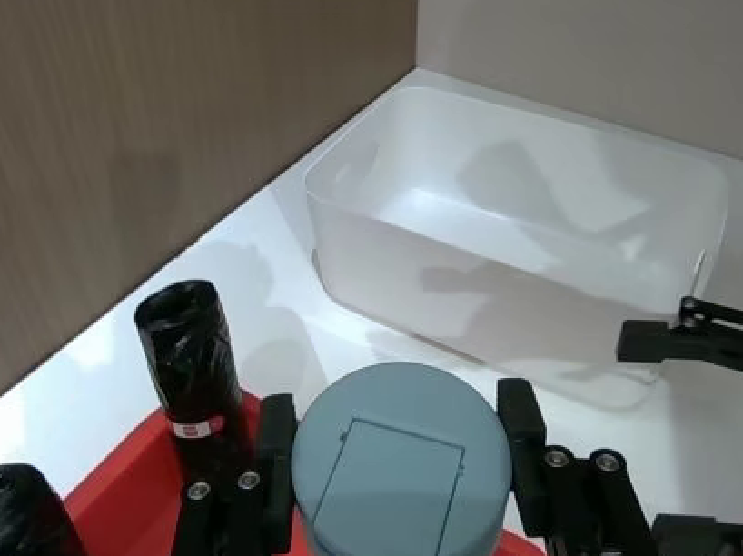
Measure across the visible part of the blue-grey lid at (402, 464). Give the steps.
Actual span: about 5.1 cm
Edges: (293, 472), (507, 457)
Span in pixels = sqrt((507 - 293)^2 + (472 - 457)^2) = 215 px
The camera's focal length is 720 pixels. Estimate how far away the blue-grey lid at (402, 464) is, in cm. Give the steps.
Depth = focal length * actual span / span in pixels = 720 * 5.1 / 215 = 17.1 cm
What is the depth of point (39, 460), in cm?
50.3
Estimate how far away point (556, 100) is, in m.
0.87
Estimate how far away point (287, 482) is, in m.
0.17
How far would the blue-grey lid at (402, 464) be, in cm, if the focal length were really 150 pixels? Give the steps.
Depth = focal length * actual span / span in pixels = 150 * 5.1 / 215 = 3.6 cm
